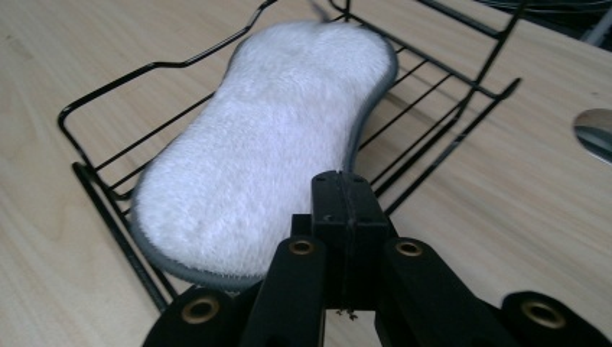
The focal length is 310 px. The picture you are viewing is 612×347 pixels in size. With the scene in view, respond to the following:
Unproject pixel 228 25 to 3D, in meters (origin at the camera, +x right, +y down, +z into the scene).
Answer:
(-0.068, -0.131, 0.277)

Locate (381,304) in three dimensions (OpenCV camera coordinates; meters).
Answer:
(0.018, 0.031, 0.074)

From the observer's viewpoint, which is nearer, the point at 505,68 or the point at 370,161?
the point at 370,161

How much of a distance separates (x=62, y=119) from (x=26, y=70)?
8.1cm

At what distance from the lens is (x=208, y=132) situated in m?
0.143

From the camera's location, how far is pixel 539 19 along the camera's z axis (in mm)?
1319

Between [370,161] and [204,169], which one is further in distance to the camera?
[370,161]

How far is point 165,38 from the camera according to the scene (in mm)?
271

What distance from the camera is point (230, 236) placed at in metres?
0.105

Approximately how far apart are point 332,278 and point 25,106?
0.926 feet

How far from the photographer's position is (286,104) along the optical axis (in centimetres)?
15.0

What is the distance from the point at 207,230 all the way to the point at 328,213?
2.41 inches

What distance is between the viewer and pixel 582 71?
230 mm

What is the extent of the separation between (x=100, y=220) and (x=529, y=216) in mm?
245

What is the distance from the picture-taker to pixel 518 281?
0.155 metres

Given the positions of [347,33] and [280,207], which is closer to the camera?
[280,207]

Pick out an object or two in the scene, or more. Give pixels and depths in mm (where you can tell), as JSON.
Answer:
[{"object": "white fluffy sponge", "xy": [267, 145], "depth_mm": 139}, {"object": "low black wire basket", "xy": [108, 93]}]

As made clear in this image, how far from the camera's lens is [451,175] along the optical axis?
18.8cm
